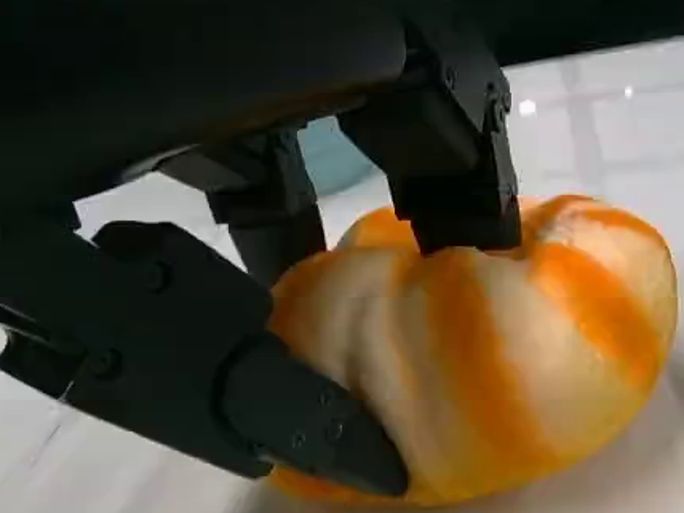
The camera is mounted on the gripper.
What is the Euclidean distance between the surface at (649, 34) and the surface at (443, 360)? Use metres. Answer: 0.489 m
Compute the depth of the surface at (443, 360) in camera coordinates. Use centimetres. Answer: 12.2 cm
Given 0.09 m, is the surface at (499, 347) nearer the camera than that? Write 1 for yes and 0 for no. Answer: 0
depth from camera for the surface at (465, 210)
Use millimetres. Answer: 133 mm
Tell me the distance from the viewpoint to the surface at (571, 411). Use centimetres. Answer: 12.0 cm
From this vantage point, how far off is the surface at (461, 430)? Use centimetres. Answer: 12.2 cm
